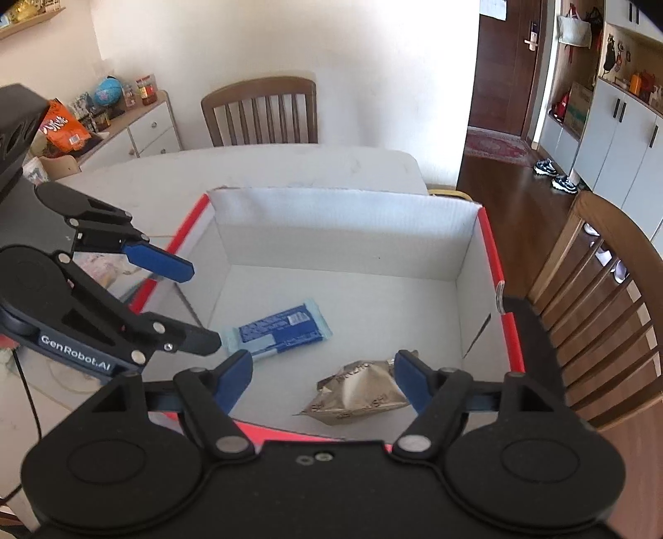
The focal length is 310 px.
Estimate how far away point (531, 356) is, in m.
0.581
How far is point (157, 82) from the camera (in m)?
1.027
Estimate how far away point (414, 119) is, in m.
1.078
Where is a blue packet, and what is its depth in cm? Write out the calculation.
Position in the image: (298, 326)
Endpoints: (226, 350), (323, 317)
Span in the image = √((323 - 226)² + (350 - 317)²) = 102 px
Actual span ≈ 10.1 cm
Depth = focal length · actual span / span in the image = 310 · 10.1 / 102 = 30.7 cm
